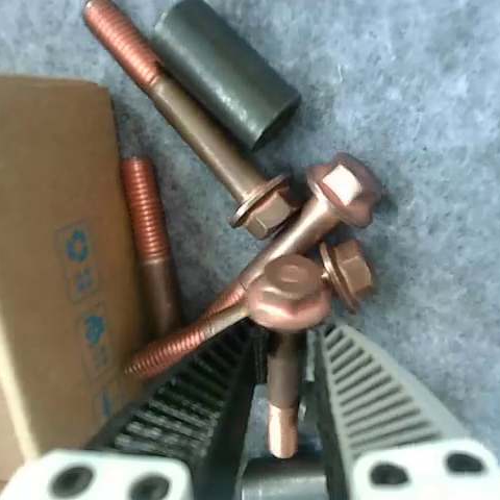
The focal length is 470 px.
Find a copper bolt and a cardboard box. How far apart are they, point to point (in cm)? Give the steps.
Copper bolt: at (267, 205), depth: about 11.9 cm
Cardboard box: at (53, 311), depth: about 10.9 cm
Offset in the image plane: about 5.5 cm
Depth offset = 11.9 - 10.9 = 1.0 cm
Distance = sqrt(offset in the image plane^2 + depth offset^2) = sqrt(5.5^2 + 1.0^2) = 5.6 cm
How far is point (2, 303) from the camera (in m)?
0.096
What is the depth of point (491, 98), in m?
0.110
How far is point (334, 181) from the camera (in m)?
0.111
